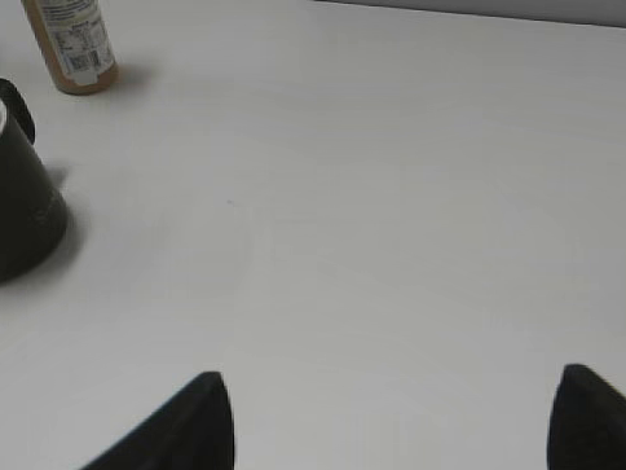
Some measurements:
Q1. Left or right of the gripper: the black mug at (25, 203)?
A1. From what I can see, left.

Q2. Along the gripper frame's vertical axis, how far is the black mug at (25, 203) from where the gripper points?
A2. It's 0.037 metres down.

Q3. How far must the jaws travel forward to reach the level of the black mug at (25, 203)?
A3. 0.265 metres or so.

